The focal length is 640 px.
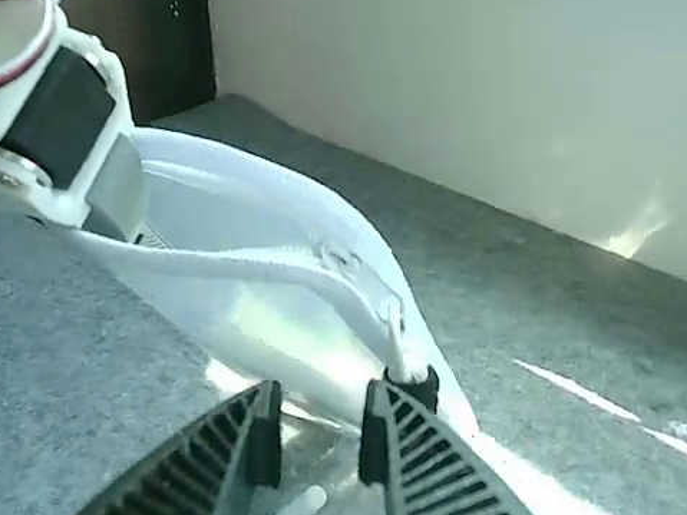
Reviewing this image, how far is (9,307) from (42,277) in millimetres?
38

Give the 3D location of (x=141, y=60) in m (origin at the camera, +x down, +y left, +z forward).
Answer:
(-0.217, 0.223, 0.718)

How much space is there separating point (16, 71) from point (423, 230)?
1.378 feet

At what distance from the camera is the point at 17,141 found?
0.15m

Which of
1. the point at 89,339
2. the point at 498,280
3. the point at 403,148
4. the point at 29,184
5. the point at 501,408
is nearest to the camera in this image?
the point at 29,184

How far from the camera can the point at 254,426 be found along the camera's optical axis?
11.6cm

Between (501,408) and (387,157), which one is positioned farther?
(387,157)

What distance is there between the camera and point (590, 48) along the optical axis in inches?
18.24

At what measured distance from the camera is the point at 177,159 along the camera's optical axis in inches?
7.96

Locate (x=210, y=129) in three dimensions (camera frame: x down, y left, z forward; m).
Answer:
(-0.141, 0.148, 0.717)

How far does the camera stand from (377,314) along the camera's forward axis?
7.81 inches

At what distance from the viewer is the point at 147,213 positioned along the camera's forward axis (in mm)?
214

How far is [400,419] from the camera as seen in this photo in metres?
0.12

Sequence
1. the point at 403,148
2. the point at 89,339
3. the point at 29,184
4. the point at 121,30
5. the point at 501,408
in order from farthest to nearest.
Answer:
the point at 121,30 > the point at 403,148 > the point at 89,339 > the point at 501,408 > the point at 29,184

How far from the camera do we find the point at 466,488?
96 millimetres

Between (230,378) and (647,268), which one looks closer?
(230,378)

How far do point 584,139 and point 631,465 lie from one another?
25.2cm

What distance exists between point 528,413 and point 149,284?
25.2 centimetres

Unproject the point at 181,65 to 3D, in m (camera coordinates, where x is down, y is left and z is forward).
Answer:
(-0.221, 0.187, 0.750)

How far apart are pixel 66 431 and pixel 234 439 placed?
286mm

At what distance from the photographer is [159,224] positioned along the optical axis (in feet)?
0.72

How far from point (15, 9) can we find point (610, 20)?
1.312 ft

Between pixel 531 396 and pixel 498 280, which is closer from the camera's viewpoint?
pixel 531 396
